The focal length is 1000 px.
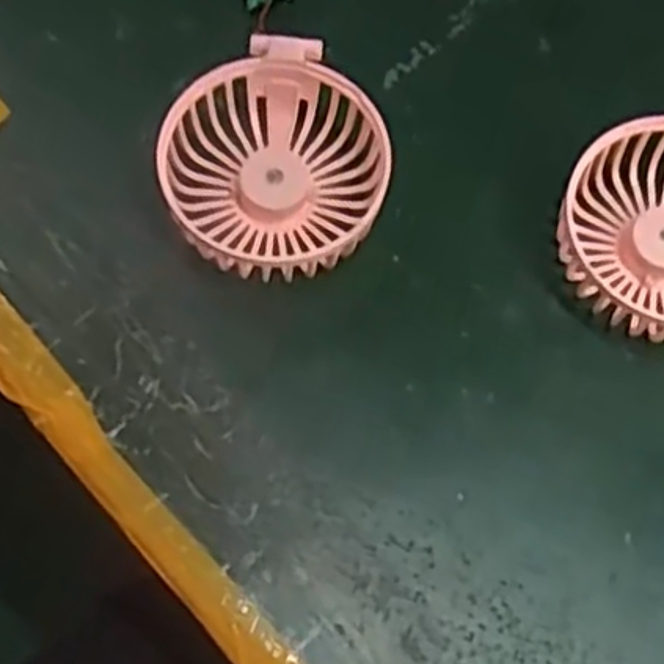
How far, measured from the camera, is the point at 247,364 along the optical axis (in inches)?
15.43

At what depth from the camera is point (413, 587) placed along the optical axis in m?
0.364

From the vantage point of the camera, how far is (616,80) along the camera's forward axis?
0.450 metres

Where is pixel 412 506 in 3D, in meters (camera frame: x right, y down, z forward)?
(0.030, 0.066, 0.376)

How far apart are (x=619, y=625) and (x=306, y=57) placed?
254 millimetres

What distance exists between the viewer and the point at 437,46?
17.78 inches

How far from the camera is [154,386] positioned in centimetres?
38.7

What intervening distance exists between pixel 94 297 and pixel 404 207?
132 mm

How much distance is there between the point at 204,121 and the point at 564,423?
0.618ft

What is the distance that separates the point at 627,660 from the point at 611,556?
38 millimetres

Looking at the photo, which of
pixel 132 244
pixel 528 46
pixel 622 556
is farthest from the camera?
pixel 528 46

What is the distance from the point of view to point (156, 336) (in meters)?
0.395

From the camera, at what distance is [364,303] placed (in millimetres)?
403

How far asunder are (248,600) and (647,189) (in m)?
0.228

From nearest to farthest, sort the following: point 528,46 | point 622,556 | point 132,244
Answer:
1. point 622,556
2. point 132,244
3. point 528,46

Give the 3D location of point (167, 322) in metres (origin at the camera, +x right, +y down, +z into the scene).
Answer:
(-0.066, -0.004, 0.397)

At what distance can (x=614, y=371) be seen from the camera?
397mm

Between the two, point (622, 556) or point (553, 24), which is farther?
point (553, 24)

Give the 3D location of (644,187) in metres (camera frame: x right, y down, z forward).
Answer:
(0.127, -0.059, 0.411)

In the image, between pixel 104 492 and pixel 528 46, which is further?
pixel 528 46

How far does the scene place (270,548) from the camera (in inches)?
14.41

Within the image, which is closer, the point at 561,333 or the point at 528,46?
the point at 561,333

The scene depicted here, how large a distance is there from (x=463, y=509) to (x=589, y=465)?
5.3 cm
